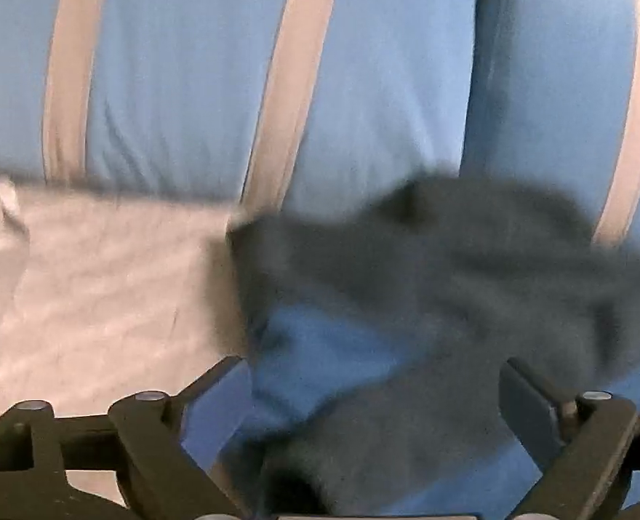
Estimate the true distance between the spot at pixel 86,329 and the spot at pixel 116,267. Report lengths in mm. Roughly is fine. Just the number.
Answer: 75
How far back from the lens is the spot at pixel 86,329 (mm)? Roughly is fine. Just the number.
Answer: 359
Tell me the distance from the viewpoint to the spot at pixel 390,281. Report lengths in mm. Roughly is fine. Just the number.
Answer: 386
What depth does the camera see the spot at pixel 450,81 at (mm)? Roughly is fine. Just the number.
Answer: 488
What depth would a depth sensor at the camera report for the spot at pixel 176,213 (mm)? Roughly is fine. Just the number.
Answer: 492
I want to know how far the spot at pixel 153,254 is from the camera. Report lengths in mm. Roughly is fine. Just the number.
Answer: 441
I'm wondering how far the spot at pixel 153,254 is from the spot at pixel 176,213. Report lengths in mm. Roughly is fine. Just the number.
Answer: 64
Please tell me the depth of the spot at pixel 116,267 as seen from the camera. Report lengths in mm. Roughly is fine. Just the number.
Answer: 420
